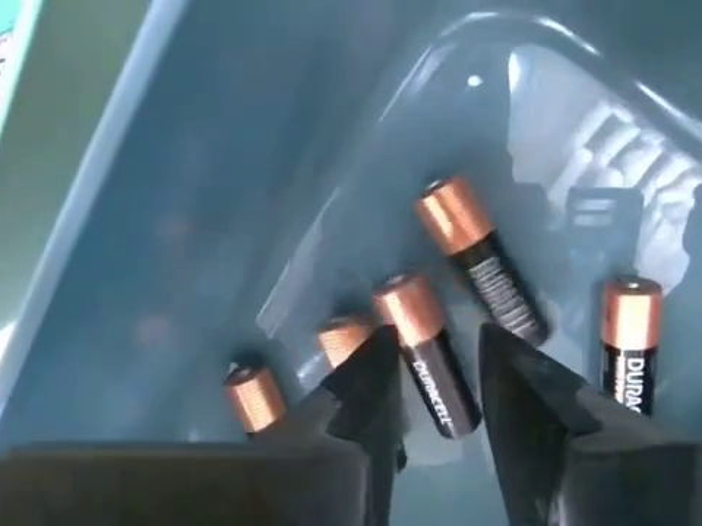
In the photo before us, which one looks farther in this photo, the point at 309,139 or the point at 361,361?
the point at 309,139

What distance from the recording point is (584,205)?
0.119 meters

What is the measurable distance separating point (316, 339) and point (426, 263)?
0.135ft

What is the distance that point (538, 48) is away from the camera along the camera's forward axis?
11.2 cm

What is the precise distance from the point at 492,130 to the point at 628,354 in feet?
0.221

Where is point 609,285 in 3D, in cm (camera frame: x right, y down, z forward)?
(6.8, 0.6, 12.1)

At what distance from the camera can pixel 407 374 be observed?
14.0cm

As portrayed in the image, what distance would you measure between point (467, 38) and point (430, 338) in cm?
7.5

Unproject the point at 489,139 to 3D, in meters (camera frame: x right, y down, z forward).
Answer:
(0.035, -0.031, 0.119)

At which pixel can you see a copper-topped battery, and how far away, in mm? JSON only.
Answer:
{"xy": [423, 366], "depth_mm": 122}

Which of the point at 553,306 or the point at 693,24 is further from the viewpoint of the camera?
the point at 553,306

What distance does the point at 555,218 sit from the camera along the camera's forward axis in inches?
4.80

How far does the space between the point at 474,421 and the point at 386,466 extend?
0.051 m

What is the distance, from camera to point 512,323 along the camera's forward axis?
0.118 m

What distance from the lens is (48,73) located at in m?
0.090

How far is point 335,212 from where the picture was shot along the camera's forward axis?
0.132 metres

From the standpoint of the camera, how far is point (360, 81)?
0.117 metres

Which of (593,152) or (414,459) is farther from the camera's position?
(414,459)
